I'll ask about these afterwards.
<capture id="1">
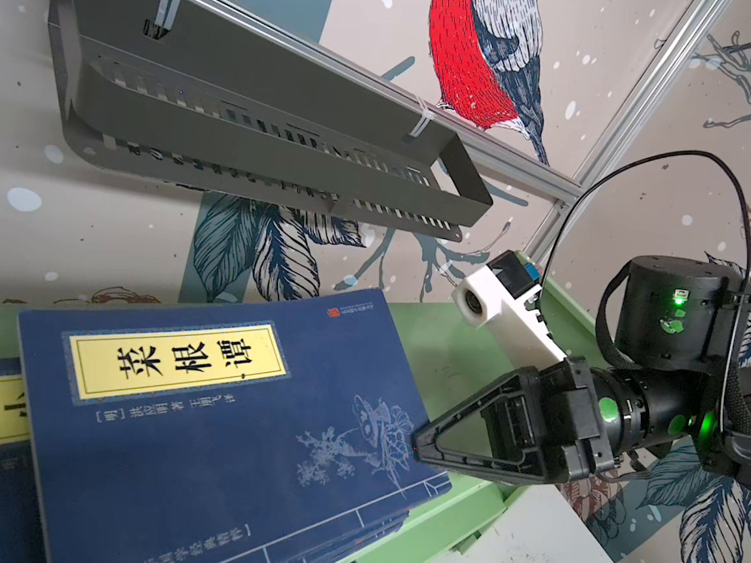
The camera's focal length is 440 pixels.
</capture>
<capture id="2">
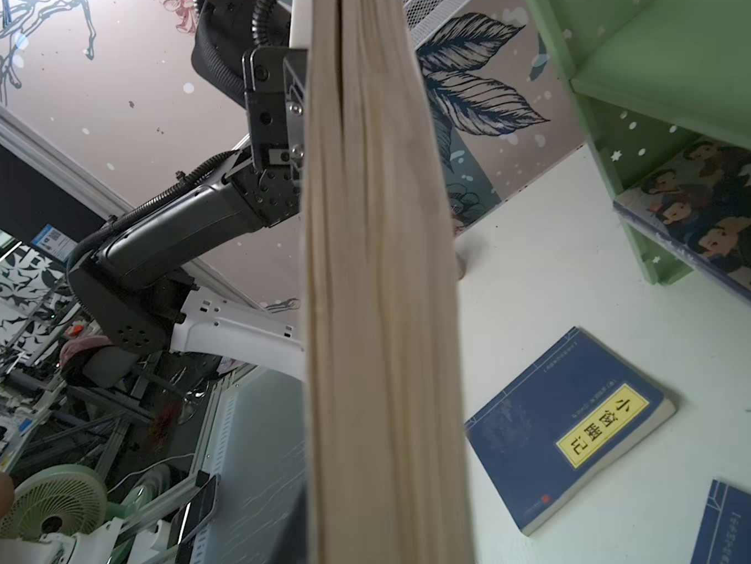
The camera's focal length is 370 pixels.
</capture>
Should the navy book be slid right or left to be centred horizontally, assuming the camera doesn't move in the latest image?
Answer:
left
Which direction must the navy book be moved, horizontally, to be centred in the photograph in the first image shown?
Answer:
right
